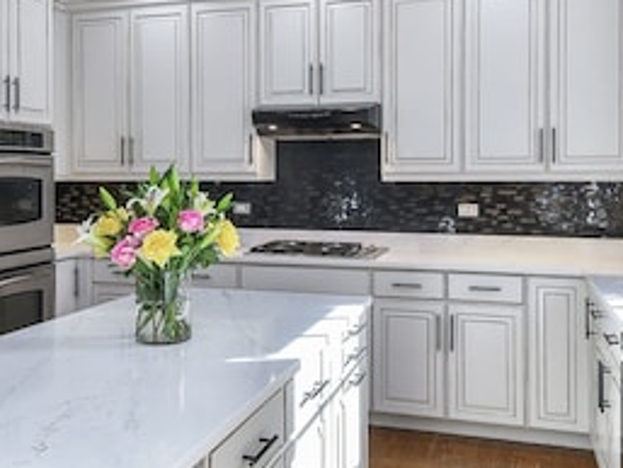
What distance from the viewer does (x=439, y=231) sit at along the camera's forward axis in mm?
4098

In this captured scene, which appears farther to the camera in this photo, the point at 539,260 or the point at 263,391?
the point at 539,260

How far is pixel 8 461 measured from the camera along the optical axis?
44.0 inches

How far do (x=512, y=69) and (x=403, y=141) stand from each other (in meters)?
0.69

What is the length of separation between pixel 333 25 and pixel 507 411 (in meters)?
2.23

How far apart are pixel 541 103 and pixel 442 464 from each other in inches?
72.9

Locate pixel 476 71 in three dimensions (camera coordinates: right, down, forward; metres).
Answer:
(0.88, -0.87, 3.67)

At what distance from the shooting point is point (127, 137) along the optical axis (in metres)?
4.33

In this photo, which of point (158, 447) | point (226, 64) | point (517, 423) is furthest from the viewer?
point (226, 64)

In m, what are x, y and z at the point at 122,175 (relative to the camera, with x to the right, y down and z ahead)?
(-1.20, -0.38, 4.40)

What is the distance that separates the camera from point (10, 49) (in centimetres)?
345

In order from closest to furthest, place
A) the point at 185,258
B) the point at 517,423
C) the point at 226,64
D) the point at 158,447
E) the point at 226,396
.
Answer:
the point at 158,447 < the point at 226,396 < the point at 185,258 < the point at 517,423 < the point at 226,64

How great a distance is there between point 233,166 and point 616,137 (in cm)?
211

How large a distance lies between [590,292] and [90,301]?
8.99ft

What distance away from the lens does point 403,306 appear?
11.6 ft

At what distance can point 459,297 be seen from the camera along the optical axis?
3456 mm

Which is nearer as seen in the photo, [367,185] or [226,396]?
[226,396]

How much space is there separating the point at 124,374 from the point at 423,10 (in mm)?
2822

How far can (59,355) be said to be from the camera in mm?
1748

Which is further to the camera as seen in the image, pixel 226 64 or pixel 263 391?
pixel 226 64

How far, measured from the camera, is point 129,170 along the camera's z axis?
14.3ft

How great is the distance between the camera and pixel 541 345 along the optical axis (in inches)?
132

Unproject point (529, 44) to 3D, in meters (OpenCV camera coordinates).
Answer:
(1.13, -0.99, 3.57)
